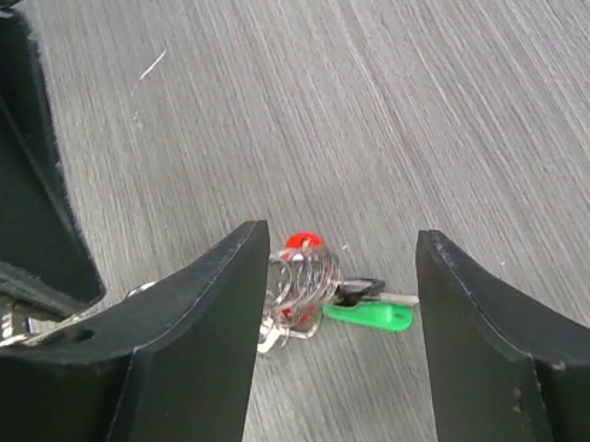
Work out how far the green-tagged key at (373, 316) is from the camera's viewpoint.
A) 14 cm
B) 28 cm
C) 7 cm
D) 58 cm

B

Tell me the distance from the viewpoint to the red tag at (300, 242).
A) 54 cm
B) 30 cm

B

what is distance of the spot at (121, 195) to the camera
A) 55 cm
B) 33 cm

B

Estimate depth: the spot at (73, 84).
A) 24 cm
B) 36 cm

B

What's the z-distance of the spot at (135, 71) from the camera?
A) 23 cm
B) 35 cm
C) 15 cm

B

